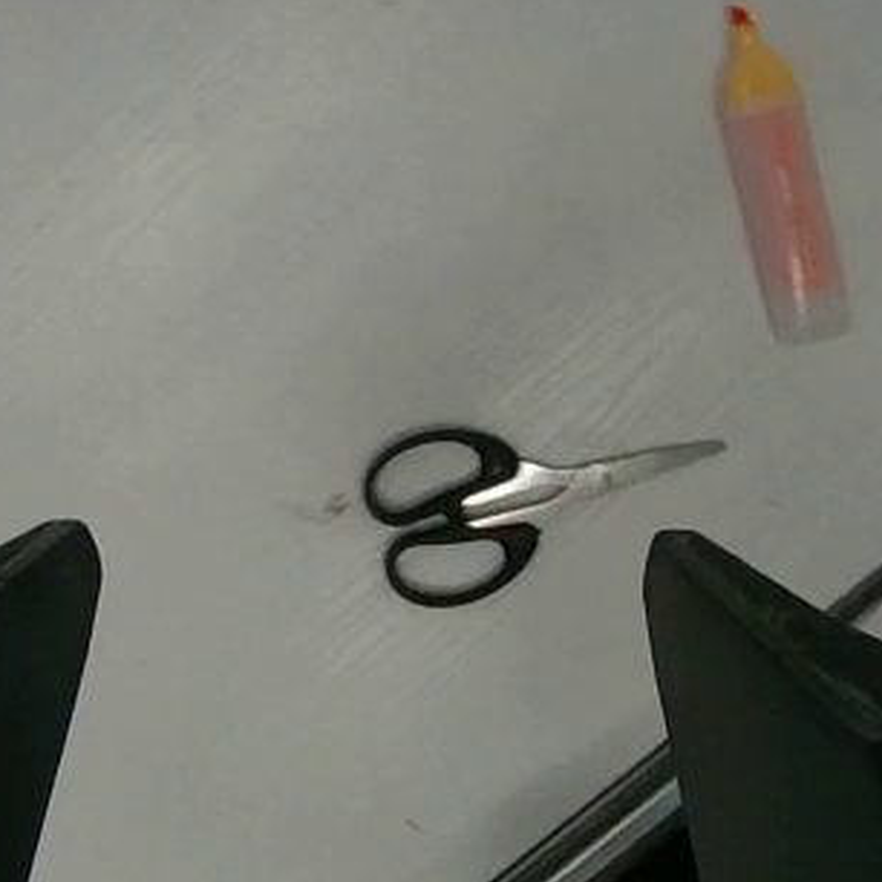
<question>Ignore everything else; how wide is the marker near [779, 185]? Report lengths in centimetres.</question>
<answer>2.6 centimetres</answer>
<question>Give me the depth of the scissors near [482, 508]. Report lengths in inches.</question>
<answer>14.4 inches</answer>
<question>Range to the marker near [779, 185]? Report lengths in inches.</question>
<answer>13.6 inches</answer>
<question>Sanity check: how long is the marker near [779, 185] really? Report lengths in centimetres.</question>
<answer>10.5 centimetres</answer>
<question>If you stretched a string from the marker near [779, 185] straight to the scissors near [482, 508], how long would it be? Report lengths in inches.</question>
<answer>5.4 inches</answer>
